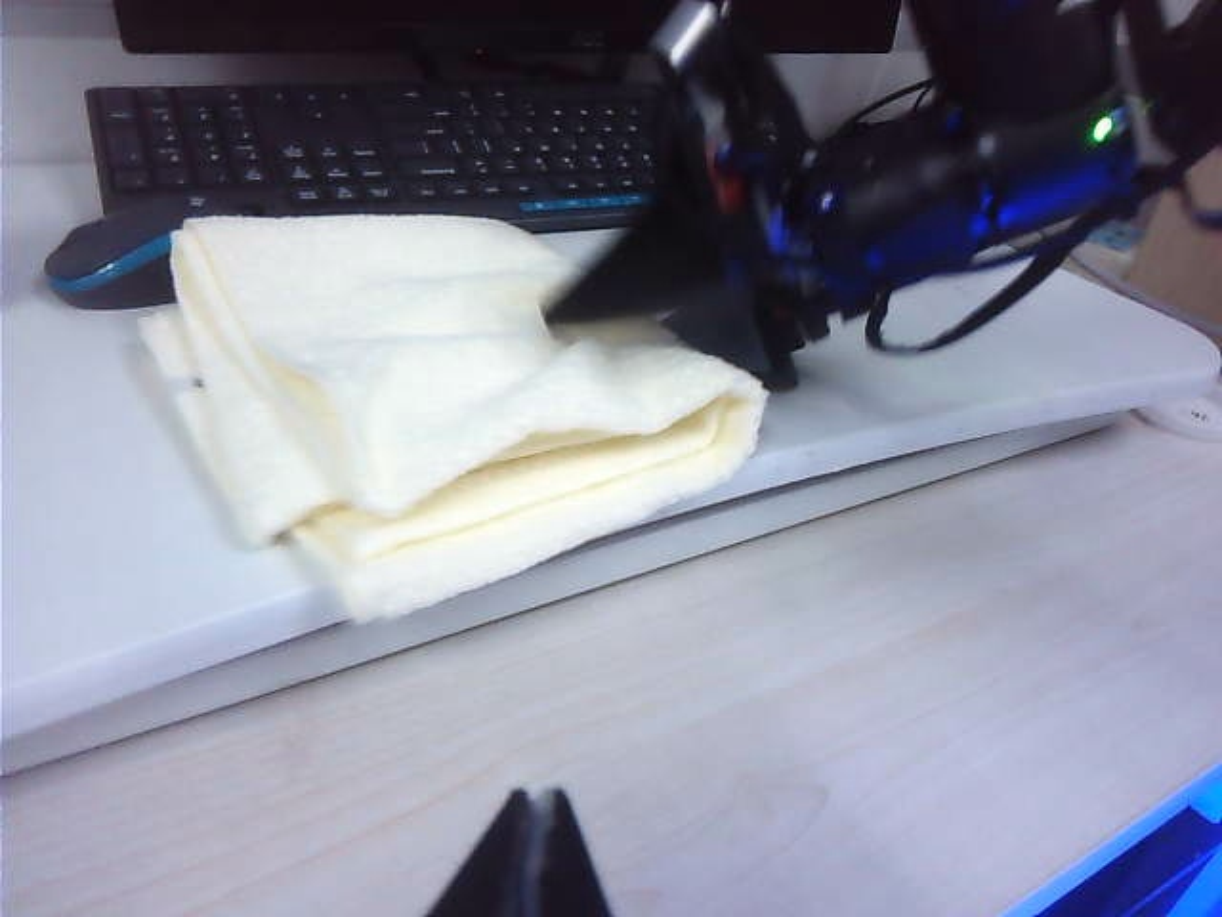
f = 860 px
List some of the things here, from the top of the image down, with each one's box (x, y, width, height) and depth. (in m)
1. black keyboard: [86, 82, 571, 149], 0.529 m
2. cardboard box: [1127, 151, 95, 191], 0.614 m
3. black computer mouse: [44, 195, 197, 114], 0.368 m

